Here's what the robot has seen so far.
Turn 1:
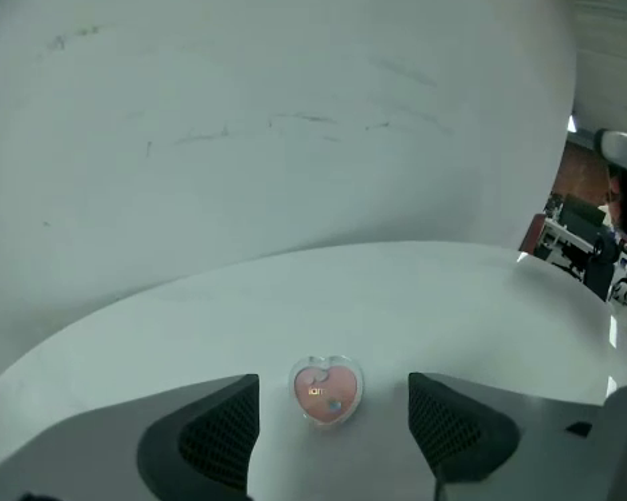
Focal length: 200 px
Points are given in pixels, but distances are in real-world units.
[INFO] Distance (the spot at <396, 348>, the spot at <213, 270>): 0.244 m.
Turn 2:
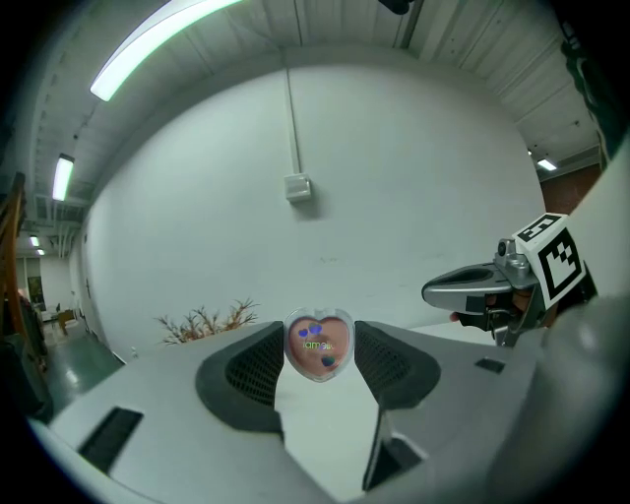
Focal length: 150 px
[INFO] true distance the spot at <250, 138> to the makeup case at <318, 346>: 0.782 m.
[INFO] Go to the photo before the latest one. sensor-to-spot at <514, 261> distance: 0.290 m.
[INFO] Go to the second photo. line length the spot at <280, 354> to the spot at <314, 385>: 0.376 m.
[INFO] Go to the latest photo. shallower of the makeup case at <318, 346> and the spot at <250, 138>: The makeup case at <318, 346>.
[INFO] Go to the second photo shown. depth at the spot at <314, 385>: 0.319 m.
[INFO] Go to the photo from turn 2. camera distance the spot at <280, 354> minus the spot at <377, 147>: -0.420 m.
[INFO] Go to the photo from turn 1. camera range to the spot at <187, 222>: 0.227 m.
